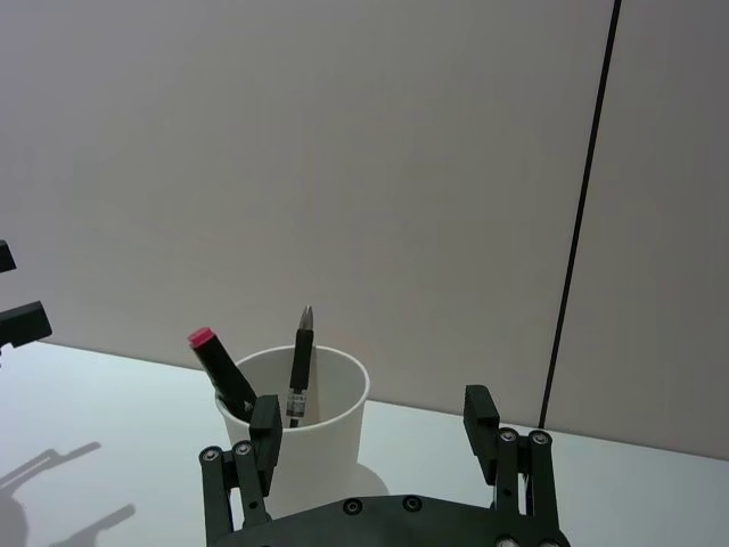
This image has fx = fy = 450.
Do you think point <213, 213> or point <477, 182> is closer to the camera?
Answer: Weighing point <213, 213> against point <477, 182> for camera distance, the nearer is point <477, 182>.
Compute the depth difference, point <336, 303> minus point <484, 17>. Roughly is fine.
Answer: How much farther point <336, 303> is than point <484, 17> from the camera: 11 cm.
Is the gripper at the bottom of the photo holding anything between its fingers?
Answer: No, nothing is gripped.
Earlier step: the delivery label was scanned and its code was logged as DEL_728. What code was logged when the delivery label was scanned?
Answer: DEL_728
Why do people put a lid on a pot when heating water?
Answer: A lid keeps heat and steam in, so the water boils sooner.
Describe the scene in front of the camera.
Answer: A white cup holding a pen and a dark marker with a reddish end stands on a white surface in front of a pale wall. Black gripper fingers reach in from the bottom, and part of another black device shows at the left edge. A thin dark line runs down the wall on the right.
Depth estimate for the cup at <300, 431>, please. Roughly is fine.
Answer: From the lens, the cup at <300, 431> is about 23 cm away.
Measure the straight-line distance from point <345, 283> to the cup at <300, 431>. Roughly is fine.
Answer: The direct distance between point <345, 283> and the cup at <300, 431> works out to 19 cm.
